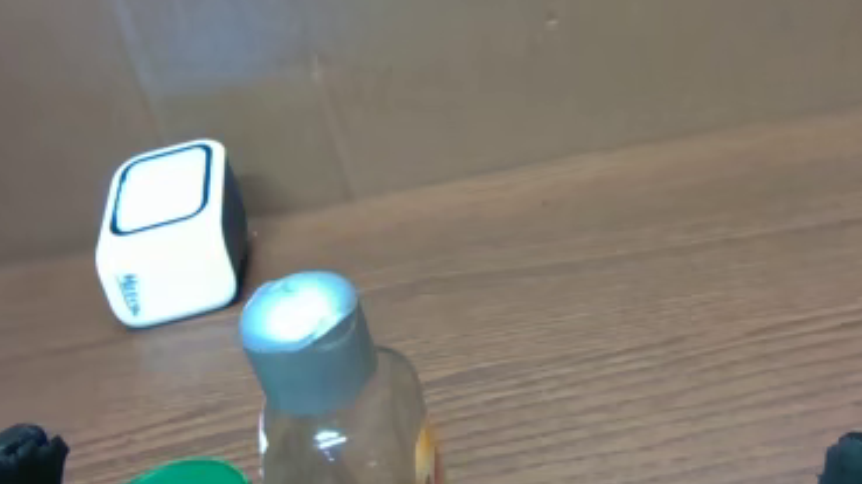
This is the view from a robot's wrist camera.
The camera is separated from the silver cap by 183 millimetres.
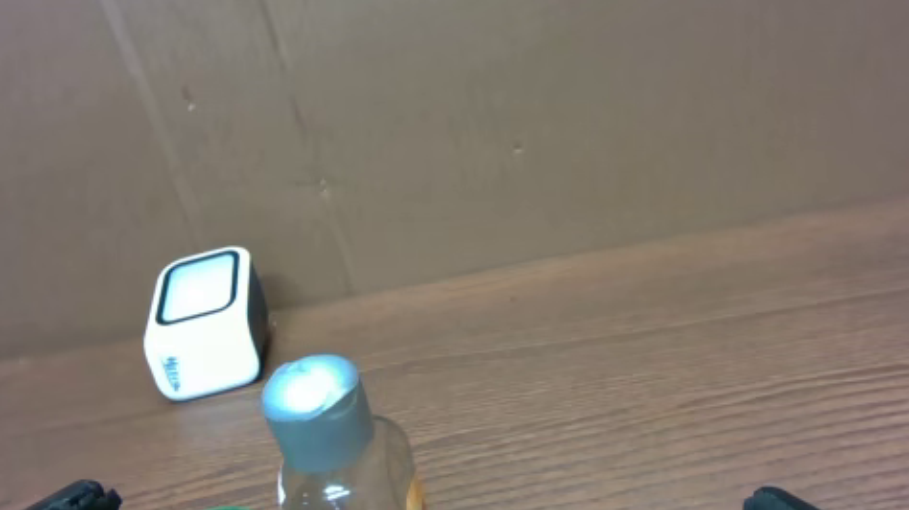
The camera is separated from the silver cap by 184 millimetres.
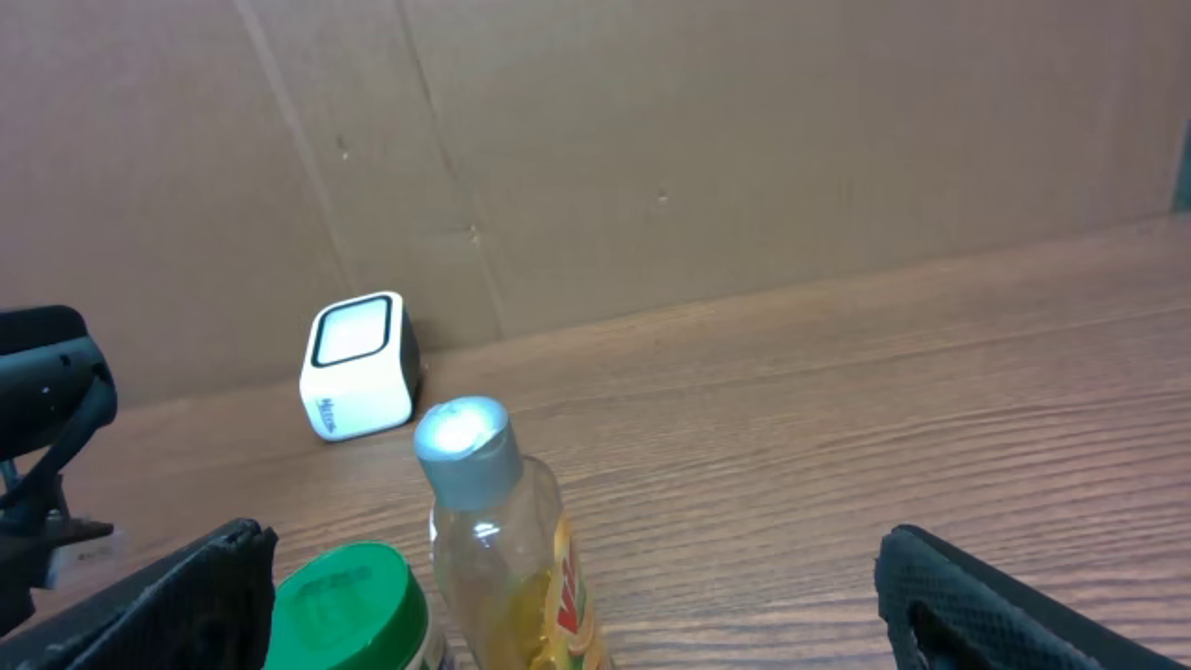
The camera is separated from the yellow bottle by 193 millimetres.
